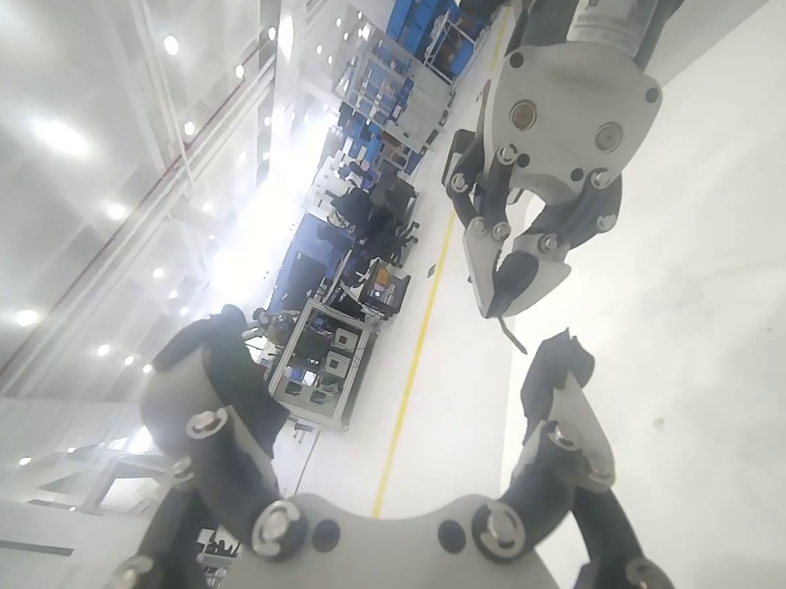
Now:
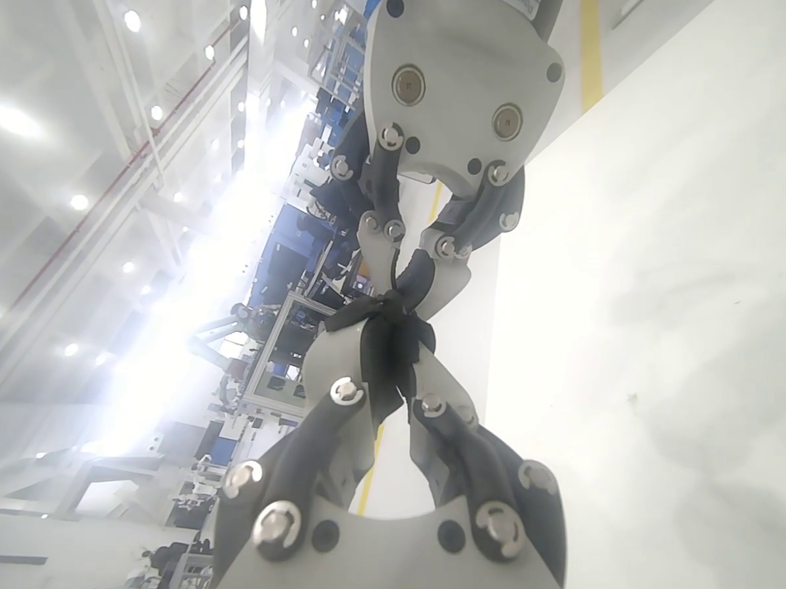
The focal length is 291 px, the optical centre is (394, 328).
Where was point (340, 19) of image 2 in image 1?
[363, 36]
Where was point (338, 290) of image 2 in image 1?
[355, 298]
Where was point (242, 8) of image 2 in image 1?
[271, 29]
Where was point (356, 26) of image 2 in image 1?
[378, 43]
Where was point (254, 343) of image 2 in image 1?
[273, 348]
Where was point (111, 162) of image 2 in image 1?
[147, 175]
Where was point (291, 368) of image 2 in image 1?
[307, 374]
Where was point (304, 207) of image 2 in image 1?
[324, 217]
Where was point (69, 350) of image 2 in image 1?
[101, 350]
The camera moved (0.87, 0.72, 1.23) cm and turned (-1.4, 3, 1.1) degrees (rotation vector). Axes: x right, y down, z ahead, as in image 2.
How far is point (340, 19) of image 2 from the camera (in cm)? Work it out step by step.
Same point in image 1: (363, 36)
Lens distortion: small
Corrected for the turn = (363, 36) rotated by (1.4, -3, -1.1) degrees = (341, 20)
Shift in x = 341 - 340 = 1 px, too small to triangulate
Estimated depth ≈ 468.5 cm
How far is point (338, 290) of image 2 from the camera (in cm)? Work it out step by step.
Same point in image 1: (355, 298)
Lens distortion: small
Corrected for the turn = (355, 298) rotated by (1.4, -3, -1.1) degrees = (339, 291)
Shift in x = 339 - 338 = 1 px, too small to triangulate
Estimated depth ≈ 329.4 cm
